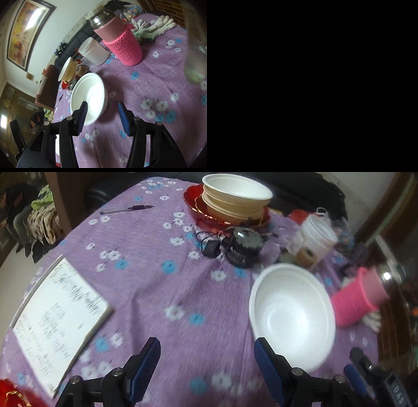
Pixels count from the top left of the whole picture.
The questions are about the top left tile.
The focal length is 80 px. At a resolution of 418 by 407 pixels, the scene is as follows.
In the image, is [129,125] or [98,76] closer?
[129,125]

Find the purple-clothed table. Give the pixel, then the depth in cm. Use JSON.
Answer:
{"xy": [161, 80], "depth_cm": 14.8}

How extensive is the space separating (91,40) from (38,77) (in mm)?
2390

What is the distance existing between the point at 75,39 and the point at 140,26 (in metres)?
1.178

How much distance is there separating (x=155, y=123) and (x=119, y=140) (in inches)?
5.27

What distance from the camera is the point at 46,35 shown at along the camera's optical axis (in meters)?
1.037

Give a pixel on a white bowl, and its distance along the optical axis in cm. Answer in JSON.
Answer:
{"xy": [89, 96], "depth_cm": 27.8}

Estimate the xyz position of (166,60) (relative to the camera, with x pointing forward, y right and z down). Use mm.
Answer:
(150, 166, -62)

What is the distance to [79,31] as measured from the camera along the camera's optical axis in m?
1.068

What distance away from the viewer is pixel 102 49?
29.7 centimetres

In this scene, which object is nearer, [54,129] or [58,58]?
[54,129]

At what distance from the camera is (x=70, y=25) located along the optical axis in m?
1.052

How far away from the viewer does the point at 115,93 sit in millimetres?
227

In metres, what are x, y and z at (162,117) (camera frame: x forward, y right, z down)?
(0.117, 0.123, 0.068)

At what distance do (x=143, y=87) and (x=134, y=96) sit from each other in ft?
0.102

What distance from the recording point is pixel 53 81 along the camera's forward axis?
4.634ft

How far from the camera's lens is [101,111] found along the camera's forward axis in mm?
164

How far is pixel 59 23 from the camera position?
953 mm

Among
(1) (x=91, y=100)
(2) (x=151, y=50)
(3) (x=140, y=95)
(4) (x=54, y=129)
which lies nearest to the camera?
(4) (x=54, y=129)
